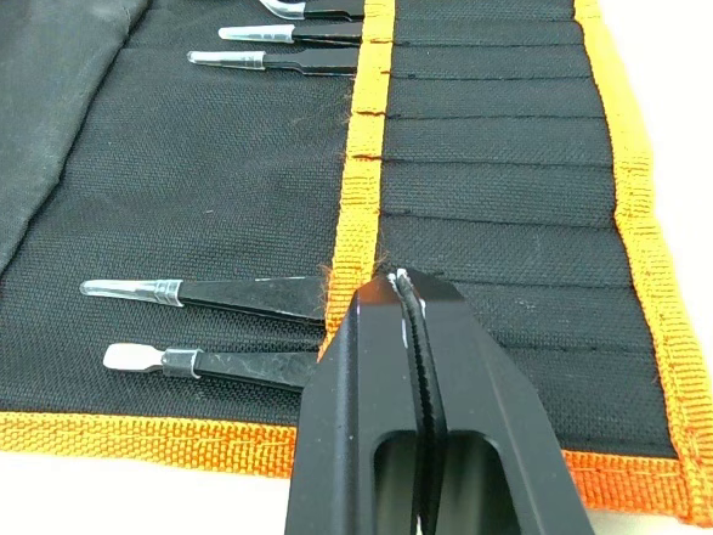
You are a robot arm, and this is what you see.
From where the picture was taken, the spot at pixel (292,49) is about 0.151 metres away.
The spot at pixel (413,113) has a depth from the camera of 0.144 metres.
Going straight from the spot at pixel (298,114) to the spot at pixel (292,49) covers 0.028 metres.
Between the spot at pixel (250,259) and the spot at pixel (7,29), the distance is 0.146 metres.
In the depth comparison of the spot at pixel (699,169) and the spot at pixel (7,29), the closer one is the spot at pixel (699,169).
Of the spot at pixel (644,302) and the spot at pixel (298,114), the one in front from the camera's view is the spot at pixel (644,302).
